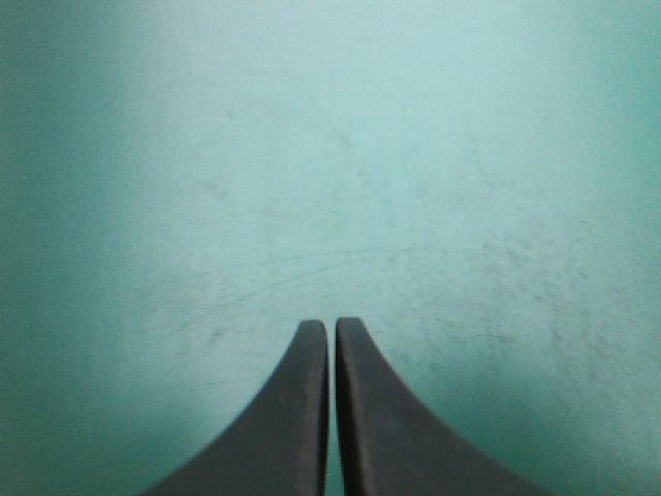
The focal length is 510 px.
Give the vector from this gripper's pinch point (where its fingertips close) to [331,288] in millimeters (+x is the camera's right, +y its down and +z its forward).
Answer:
(1, 8, 180)

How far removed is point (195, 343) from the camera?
0.263m

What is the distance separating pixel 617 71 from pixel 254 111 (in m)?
0.346

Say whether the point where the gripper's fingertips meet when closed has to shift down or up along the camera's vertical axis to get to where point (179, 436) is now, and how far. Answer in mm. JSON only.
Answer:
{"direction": "down", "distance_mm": 71}

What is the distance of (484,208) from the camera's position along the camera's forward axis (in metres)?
0.361

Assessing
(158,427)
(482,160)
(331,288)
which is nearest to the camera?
(158,427)

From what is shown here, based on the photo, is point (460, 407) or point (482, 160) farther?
point (482, 160)

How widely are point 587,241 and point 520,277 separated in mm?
74

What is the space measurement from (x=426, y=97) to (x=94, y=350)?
0.901ft

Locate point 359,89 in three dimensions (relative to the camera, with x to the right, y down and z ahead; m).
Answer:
(0.024, -0.094, 0.361)

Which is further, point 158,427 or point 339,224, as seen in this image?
point 339,224

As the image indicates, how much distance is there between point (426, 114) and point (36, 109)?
0.816 ft

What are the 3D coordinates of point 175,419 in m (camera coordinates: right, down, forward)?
(-0.073, 0.095, 0.247)

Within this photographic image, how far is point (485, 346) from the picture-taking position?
322mm

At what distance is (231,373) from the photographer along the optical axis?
0.867 feet

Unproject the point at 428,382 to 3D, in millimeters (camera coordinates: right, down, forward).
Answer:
(59, 94, 300)

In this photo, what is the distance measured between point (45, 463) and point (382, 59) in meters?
0.318

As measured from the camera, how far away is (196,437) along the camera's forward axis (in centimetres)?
24.8

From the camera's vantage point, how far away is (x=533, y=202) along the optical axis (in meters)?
0.379

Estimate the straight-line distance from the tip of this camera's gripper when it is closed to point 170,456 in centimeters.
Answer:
16.2

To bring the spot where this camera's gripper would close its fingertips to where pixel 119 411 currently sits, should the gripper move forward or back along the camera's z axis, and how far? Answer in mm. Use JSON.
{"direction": "forward", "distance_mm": 121}

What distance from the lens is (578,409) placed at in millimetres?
329

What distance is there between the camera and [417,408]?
8.0cm

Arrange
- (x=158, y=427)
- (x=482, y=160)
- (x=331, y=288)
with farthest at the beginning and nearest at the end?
(x=482, y=160)
(x=331, y=288)
(x=158, y=427)

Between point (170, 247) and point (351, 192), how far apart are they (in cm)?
11.8

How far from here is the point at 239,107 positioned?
1.060 ft
